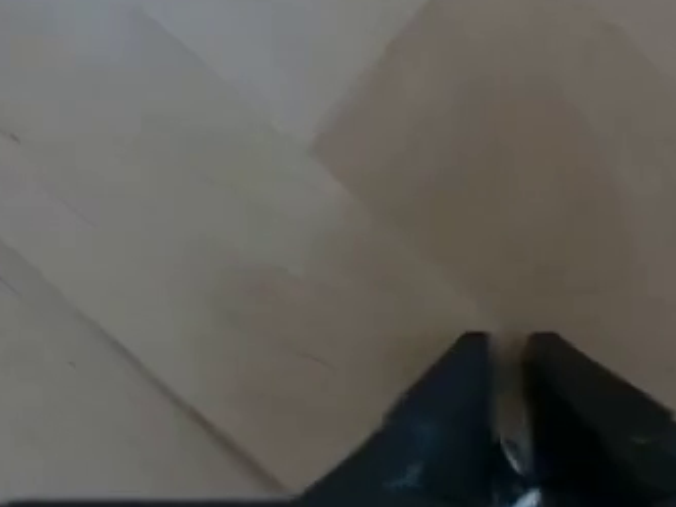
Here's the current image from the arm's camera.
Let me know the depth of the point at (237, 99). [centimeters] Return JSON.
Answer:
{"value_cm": 11.1}
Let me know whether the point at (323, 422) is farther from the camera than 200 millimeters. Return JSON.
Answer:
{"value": false}
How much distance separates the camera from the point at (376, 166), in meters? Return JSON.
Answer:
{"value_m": 0.107}
